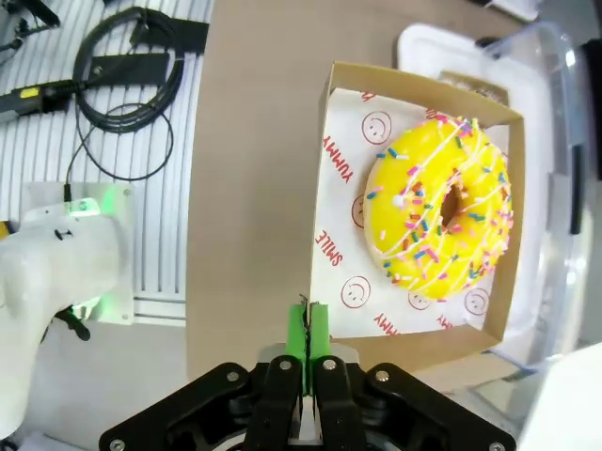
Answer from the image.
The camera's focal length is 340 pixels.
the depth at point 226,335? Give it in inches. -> 17 in.
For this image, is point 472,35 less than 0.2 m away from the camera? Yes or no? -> No.
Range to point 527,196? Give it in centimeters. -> 47 cm.
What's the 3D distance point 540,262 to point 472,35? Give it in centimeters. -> 40 cm.
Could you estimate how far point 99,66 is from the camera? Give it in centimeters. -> 47 cm.
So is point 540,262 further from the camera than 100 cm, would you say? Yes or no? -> No.
